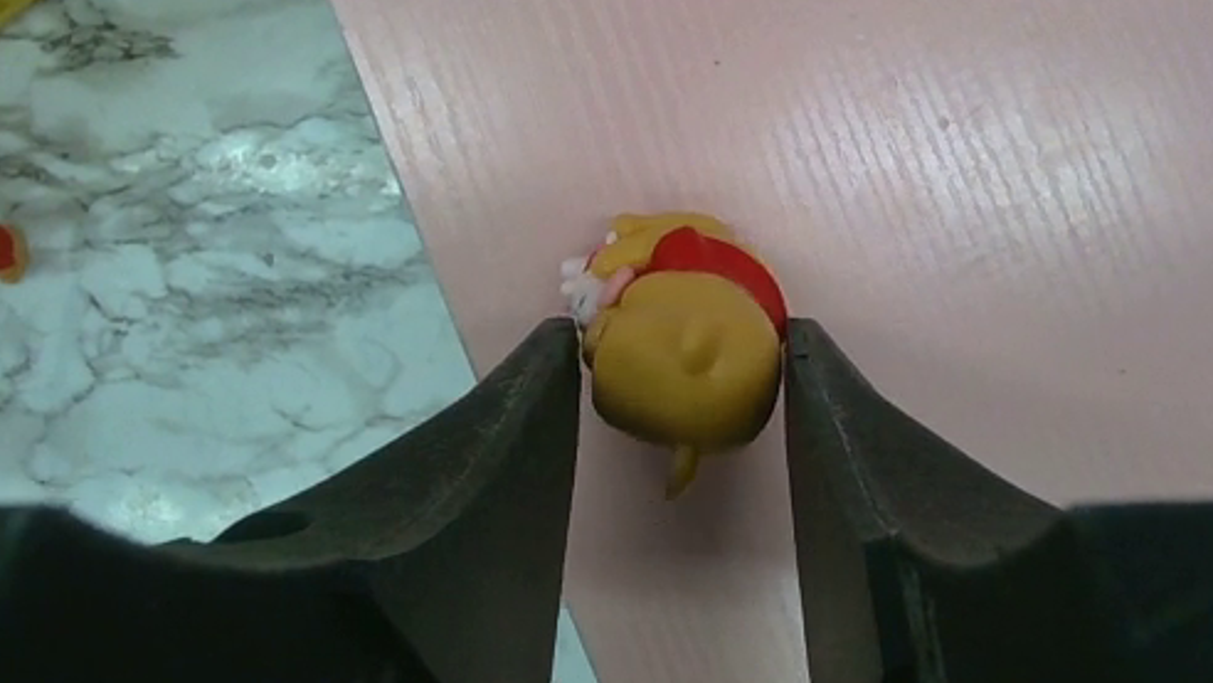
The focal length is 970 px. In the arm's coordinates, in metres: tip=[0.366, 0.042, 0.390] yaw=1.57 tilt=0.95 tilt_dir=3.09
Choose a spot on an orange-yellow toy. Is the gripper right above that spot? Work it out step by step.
Orange-yellow toy: pixel (679, 314)
Spot straight below the gripper: (682, 337)
Error right in the picture: about -0.001 m
Error up in the picture: about 0.004 m
Picture right, in the arm's axes = (cos(yaw), sin(yaw)) = (cos(1.57), sin(1.57)) = (0.001, 1.000)
Picture up, in the arm's axes = (-sin(yaw), cos(yaw)) = (-1.000, 0.001)
Move = error right * picture right + error up * picture up = -0.001 * (0.001, 1.000) + 0.004 * (-1.000, 0.001) = (-0.004, -0.001) m
Target = tip + move = (0.366, 0.042) + (-0.004, -0.001) = (0.362, 0.041) m
Distance to move = sqrt((-0.004)^2 + (-0.001)^2) = 0.004 m
Lined up (within 0.02 m)? 0.004 < 0.02, so yes
